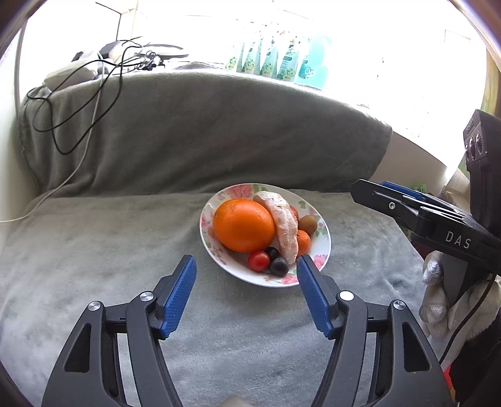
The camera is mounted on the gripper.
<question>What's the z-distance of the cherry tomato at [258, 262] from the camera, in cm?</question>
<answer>Estimated at 20.7 centimetres.</answer>
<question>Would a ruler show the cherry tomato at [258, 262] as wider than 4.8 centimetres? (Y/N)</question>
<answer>N</answer>
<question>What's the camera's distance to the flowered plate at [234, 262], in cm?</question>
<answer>Approximately 21.6 centimetres.</answer>
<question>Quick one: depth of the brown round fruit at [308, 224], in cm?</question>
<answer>25.5 centimetres or so.</answer>
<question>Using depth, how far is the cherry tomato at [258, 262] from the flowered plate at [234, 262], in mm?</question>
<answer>That's roughly 29 millimetres.</answer>
